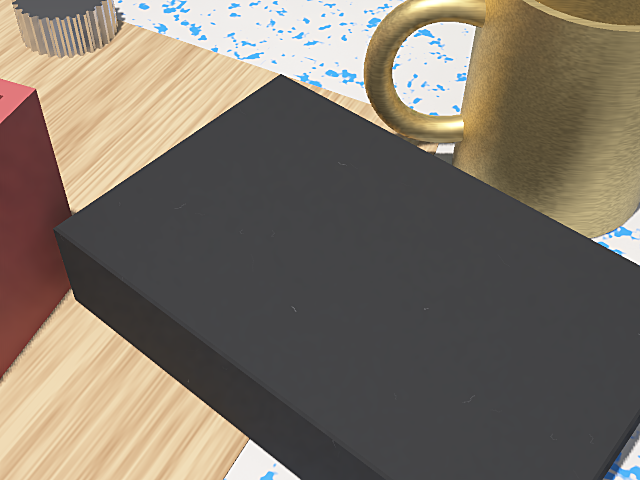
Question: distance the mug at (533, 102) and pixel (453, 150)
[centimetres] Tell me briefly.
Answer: Around 7 centimetres.

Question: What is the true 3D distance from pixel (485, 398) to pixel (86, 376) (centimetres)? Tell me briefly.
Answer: Estimated: 12 centimetres.

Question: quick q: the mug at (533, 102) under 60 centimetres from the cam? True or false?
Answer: True

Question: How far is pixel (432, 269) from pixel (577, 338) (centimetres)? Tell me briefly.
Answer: Close to 4 centimetres.

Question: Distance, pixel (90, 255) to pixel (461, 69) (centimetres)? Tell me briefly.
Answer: ~20 centimetres

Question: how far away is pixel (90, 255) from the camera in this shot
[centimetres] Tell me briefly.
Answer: Around 24 centimetres.

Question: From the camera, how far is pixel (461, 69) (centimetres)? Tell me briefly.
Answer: Looks like 37 centimetres.

